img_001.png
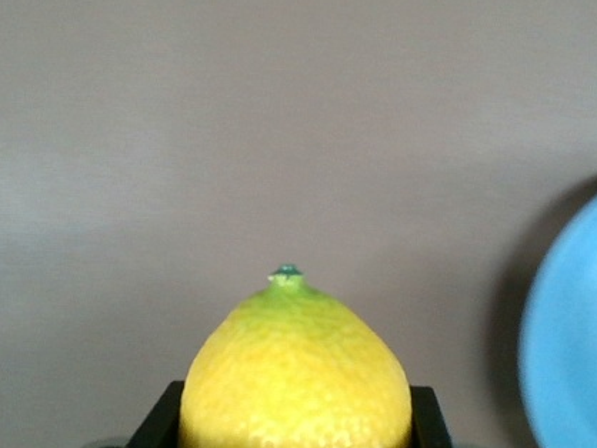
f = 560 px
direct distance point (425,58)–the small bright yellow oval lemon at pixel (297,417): 20.9 cm
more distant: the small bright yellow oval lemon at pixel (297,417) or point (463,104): Point (463,104)
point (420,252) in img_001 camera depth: 28.0 cm
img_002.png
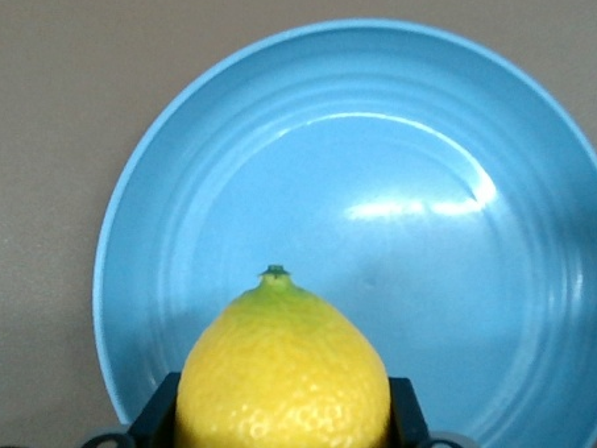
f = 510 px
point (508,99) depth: 19.2 cm
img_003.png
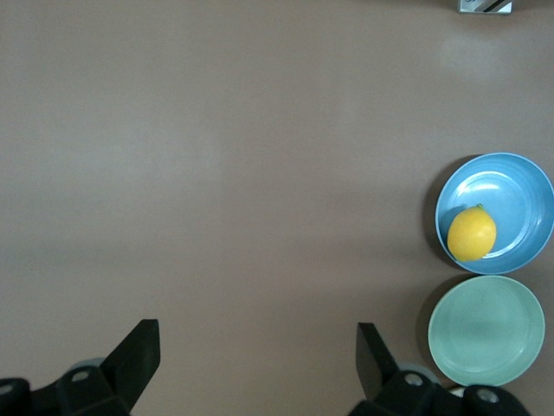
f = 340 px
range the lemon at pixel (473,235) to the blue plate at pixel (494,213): 9.2 cm
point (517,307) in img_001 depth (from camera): 28.0 cm
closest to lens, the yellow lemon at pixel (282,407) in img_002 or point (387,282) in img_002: The yellow lemon at pixel (282,407) in img_002
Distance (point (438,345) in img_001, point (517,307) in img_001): 4.5 cm
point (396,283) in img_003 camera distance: 56.7 cm
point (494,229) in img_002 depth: 20.3 cm
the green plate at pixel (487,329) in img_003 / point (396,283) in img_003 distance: 17.8 cm
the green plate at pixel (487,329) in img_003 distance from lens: 57.1 cm
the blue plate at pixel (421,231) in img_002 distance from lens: 20.3 cm
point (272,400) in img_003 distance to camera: 58.4 cm
